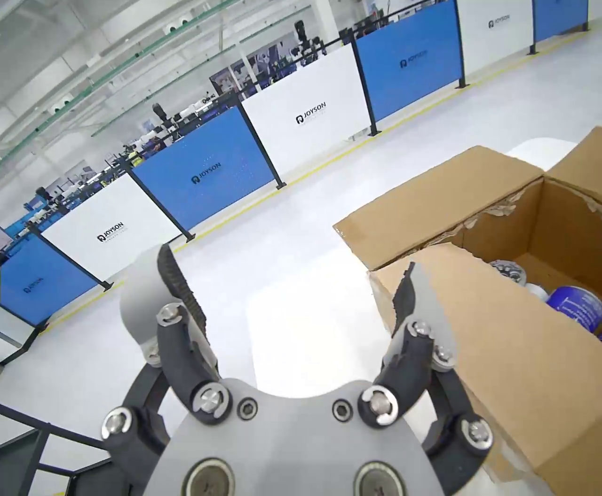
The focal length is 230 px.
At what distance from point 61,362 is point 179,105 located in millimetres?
6674

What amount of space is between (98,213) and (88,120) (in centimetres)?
573.5

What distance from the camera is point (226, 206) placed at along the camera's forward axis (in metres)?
2.86

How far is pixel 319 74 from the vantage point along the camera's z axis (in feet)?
7.69

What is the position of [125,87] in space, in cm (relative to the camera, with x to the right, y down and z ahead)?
(-450.0, -447.6, 569.0)

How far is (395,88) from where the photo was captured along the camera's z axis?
2.60m

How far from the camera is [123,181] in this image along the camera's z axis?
2386 mm

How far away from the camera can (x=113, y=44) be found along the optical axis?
184.49 inches

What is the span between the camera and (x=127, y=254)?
2.78m

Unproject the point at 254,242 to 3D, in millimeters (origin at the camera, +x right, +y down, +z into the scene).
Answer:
(-354, -95, 2164)

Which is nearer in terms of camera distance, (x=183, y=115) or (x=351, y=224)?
(x=351, y=224)

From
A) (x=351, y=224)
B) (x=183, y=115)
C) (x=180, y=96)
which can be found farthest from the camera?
(x=180, y=96)

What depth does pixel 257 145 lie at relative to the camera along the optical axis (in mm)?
2583

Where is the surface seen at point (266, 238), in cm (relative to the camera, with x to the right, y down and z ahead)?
(-23.7, -12.8, 212.8)

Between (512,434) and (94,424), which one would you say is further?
(94,424)

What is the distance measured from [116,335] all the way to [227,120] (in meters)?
2.41

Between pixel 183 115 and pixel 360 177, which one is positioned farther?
pixel 183 115

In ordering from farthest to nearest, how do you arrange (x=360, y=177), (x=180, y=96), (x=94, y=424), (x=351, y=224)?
(x=180, y=96)
(x=360, y=177)
(x=94, y=424)
(x=351, y=224)

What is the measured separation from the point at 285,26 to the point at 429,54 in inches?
207.31

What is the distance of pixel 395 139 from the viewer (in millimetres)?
2519

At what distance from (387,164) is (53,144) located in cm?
854.4

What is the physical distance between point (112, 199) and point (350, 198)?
101.26 inches

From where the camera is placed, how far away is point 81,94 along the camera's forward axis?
17.855 ft
